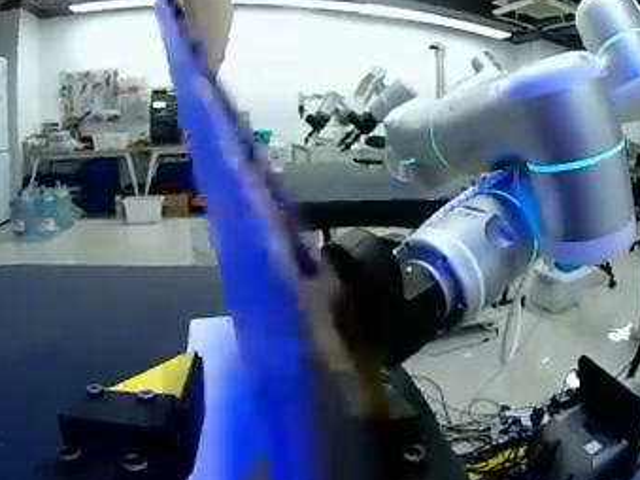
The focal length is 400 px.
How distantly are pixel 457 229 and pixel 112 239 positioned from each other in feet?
11.474

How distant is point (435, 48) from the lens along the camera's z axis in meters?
1.899

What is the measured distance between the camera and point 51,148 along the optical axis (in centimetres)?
370.4

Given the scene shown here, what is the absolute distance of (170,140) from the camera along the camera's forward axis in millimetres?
4142

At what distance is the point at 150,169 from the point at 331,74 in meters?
2.513

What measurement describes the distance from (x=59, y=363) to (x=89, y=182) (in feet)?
13.983

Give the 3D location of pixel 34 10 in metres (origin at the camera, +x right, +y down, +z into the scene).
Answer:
(-3.499, -2.932, 3.468)

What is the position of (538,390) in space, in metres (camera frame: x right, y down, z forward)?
(0.997, 0.665, 1.491)

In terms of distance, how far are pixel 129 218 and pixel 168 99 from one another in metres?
1.429

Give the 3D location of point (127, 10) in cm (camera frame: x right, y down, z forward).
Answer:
(-231.7, -290.4, 397.8)

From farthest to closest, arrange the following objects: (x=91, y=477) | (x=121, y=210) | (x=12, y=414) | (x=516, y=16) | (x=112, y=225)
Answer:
(x=516, y=16) → (x=121, y=210) → (x=112, y=225) → (x=12, y=414) → (x=91, y=477)

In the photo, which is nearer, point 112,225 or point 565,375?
point 565,375

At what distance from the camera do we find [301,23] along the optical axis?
177.42 inches

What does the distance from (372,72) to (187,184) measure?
270.7 centimetres

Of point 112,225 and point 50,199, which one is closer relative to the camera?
point 50,199

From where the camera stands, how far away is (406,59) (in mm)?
4916

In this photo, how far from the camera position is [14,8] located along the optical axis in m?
3.098

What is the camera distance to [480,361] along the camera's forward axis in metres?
1.732

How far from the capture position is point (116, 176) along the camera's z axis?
4001 millimetres

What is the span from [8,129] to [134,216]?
6.366ft

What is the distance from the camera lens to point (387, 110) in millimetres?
1454

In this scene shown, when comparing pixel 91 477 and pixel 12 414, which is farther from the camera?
pixel 12 414

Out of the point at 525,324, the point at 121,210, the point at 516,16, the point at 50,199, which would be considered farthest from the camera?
the point at 516,16
